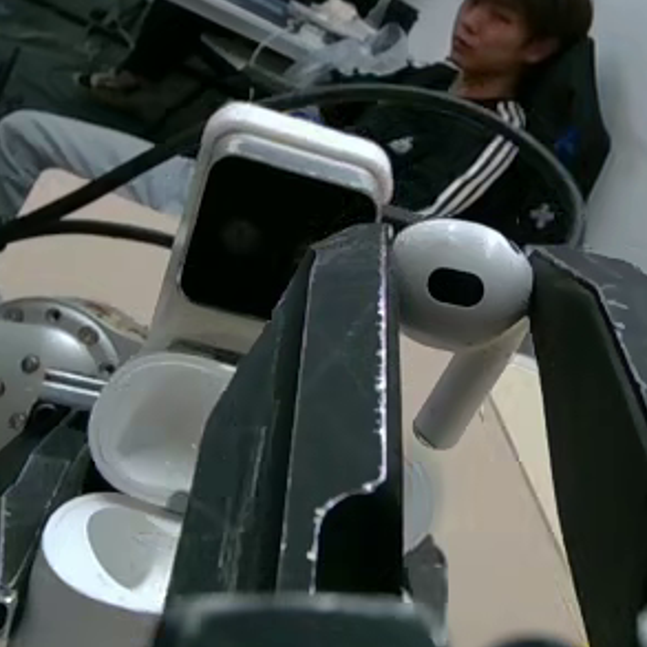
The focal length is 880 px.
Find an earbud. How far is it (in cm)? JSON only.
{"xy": [464, 281], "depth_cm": 10.0}
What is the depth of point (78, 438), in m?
0.161
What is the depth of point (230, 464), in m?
0.062
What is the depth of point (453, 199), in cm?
129.2
